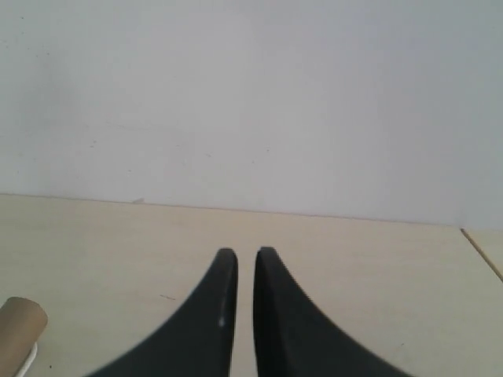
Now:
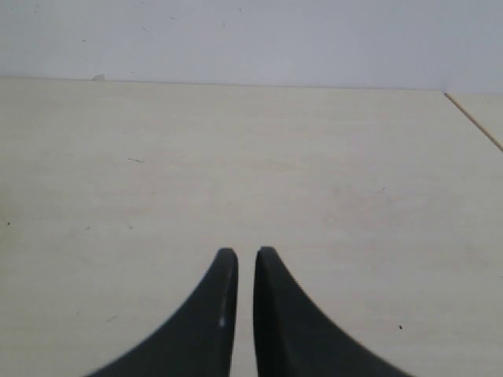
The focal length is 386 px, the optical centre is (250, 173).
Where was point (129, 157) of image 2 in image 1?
[161, 292]
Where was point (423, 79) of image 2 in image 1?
[439, 215]
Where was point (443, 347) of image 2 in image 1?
out of view
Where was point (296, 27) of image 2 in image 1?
[318, 167]
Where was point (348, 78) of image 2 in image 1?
[367, 211]
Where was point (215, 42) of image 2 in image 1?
[245, 176]
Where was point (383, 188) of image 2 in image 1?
[402, 343]
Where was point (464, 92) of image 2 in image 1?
[481, 228]
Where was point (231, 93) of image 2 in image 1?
[257, 221]
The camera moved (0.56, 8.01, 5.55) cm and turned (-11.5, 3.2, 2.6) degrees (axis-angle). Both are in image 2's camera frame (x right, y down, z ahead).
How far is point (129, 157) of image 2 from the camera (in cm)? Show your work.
In image 1: (161, 292)
Lens distortion: small
Corrected for the turn = (161, 292) rotated by (11.5, -3.2, -2.6) degrees = (146, 216)
Shift in y = 216 - 157 = 59 px
Pixels from centre = 216 - 173 = 43 px
Depth = (focal length * move down - pixels from centre * move ahead) / shift = (386 * 8.01 - 43 * 5.55) / 59 = (3091.86 - 238.65) / 59 = 2853.21 / 59 = 48.4 cm
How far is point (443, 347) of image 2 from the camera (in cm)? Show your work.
In image 1: out of view, so can't triangulate
Estimated depth ≈ 28.9 cm
